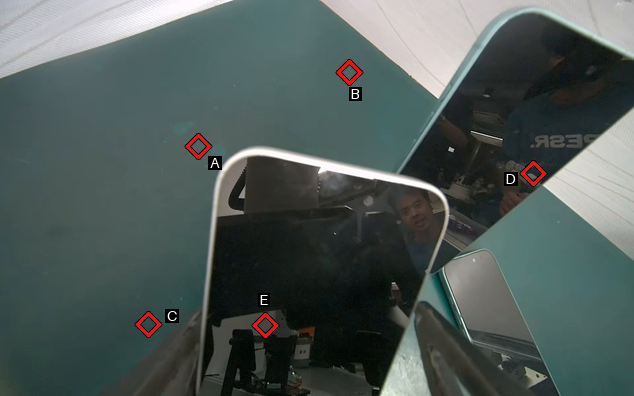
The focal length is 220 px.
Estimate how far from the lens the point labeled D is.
10.6 centimeters
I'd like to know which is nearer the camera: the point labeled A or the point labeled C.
the point labeled C
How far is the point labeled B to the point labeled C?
34.0 centimeters
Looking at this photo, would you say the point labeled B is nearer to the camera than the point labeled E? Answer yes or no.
no
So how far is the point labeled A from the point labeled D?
24.9 centimeters
